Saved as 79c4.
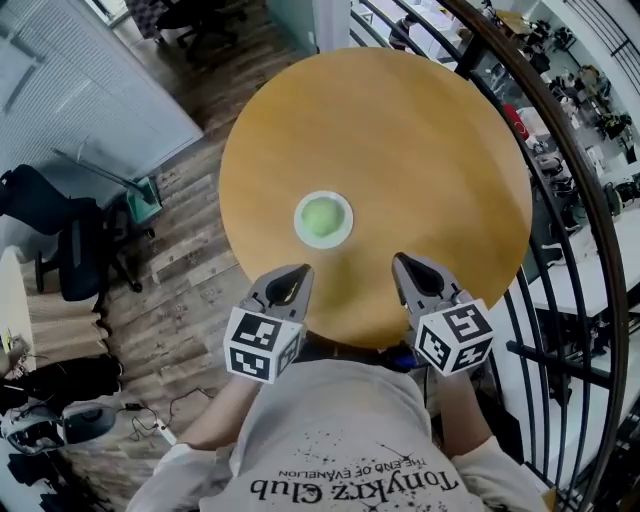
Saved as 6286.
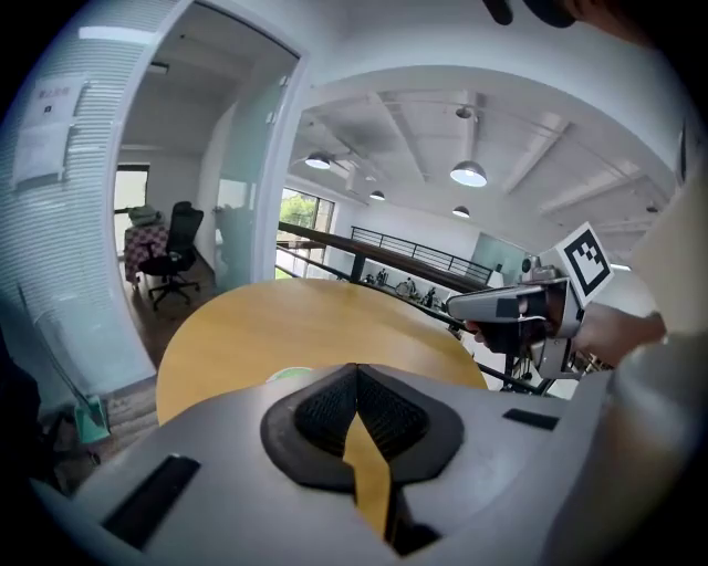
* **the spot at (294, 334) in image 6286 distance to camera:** 47.4 centimeters
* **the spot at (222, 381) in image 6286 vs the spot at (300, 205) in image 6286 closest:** The spot at (222, 381) in image 6286
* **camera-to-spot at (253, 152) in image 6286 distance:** 94.6 centimeters
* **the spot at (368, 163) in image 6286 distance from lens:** 476.7 centimeters
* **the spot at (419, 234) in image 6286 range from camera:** 606.9 centimeters
